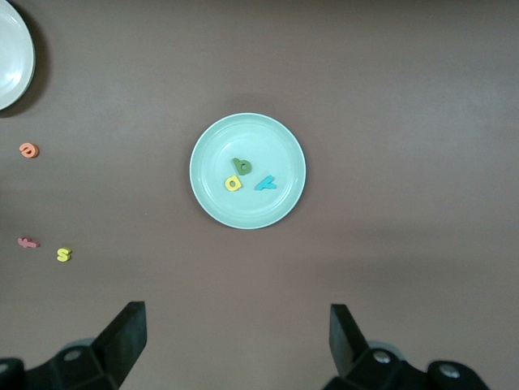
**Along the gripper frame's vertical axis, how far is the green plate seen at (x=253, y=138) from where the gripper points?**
up: 5 in

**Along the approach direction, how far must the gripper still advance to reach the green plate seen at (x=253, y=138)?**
16 in

